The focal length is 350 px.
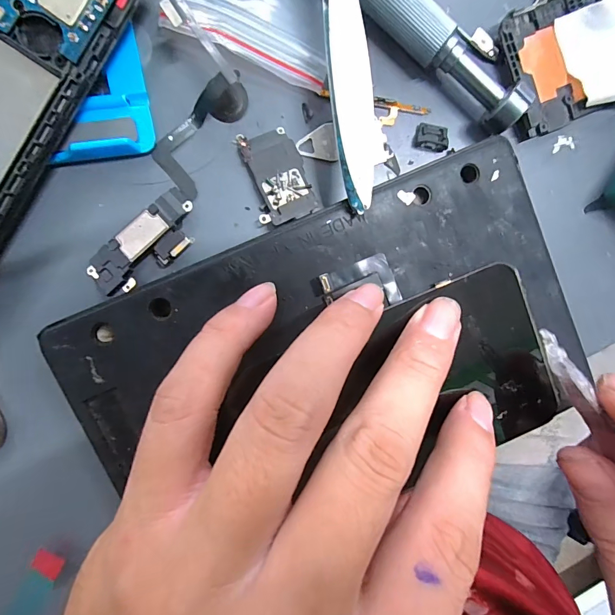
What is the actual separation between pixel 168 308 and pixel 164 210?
0.036 metres

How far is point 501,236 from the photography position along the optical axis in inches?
5.23

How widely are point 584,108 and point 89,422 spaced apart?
225 millimetres

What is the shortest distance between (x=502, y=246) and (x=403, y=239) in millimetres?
39

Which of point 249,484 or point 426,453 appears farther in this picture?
point 426,453

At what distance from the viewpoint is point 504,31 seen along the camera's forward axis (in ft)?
0.454

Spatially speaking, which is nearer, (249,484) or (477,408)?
(249,484)

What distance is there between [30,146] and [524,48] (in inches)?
7.26

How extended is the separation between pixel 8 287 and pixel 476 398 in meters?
0.173

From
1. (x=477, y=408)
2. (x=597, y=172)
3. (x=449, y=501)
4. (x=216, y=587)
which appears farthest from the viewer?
(x=597, y=172)

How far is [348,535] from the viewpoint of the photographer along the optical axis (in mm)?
81

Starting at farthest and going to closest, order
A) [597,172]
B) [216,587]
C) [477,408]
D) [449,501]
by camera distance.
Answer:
[597,172], [477,408], [449,501], [216,587]

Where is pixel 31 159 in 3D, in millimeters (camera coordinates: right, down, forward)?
(-87, -47, 112)

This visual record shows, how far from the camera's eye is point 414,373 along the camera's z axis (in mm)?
107

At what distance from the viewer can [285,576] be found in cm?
7.8

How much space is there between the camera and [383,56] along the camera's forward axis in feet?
0.450

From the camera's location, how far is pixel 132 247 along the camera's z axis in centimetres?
12.5

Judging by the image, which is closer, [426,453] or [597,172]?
[426,453]

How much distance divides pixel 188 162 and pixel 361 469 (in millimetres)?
119

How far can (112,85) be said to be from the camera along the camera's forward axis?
0.123 m

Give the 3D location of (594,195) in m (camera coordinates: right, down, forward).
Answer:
(0.124, -0.048, 0.152)

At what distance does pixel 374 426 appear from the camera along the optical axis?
0.312ft

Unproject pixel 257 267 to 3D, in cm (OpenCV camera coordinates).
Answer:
(-1.7, -1.4, 12.1)
